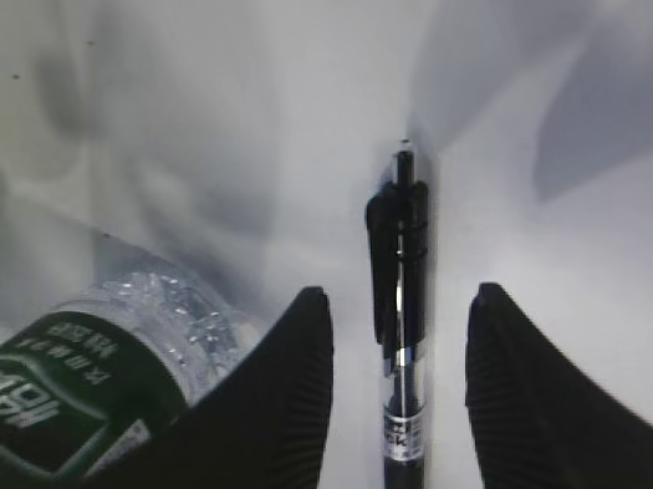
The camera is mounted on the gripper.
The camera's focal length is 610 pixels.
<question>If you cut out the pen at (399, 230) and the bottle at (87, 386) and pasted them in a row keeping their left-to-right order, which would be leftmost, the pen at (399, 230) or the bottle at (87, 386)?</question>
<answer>the bottle</answer>
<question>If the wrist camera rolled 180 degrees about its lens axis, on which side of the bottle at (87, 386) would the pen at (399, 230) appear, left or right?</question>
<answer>left</answer>
